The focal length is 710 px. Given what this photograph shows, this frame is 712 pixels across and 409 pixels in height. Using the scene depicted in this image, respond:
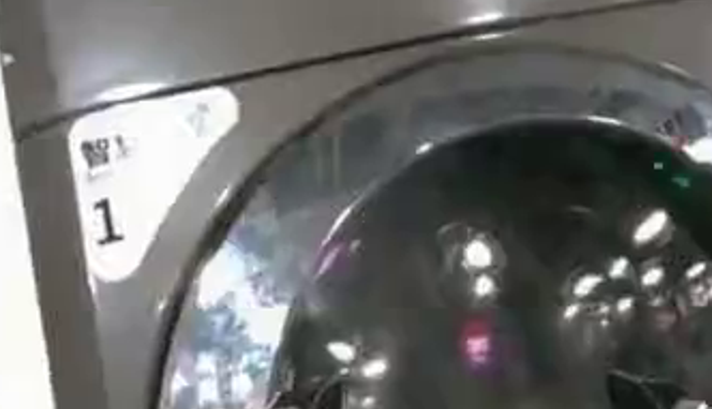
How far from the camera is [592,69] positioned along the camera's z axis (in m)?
0.53

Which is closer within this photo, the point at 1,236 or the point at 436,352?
the point at 436,352

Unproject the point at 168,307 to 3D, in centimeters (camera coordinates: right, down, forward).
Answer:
(-12.2, 6.8, 48.6)

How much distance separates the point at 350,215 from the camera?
18.77 inches

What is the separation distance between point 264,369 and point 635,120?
325 millimetres

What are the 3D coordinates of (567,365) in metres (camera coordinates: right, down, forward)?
(0.158, 0.121, 0.512)

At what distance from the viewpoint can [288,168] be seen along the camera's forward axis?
0.49m

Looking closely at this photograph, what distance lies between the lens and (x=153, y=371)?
0.47 metres

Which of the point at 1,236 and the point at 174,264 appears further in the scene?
the point at 1,236

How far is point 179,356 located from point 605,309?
0.31 metres

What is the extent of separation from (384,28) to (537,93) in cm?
12.8

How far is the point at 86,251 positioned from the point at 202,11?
192mm

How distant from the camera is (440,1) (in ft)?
1.84

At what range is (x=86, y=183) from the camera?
20.03 inches

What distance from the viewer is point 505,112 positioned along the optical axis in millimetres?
508

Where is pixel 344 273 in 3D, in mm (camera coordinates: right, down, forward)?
(-7, 47, 484)

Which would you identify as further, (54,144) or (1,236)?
(1,236)

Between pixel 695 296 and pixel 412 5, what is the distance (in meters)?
0.32

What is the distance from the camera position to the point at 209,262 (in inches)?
18.42

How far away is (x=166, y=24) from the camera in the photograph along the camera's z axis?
54.2 cm
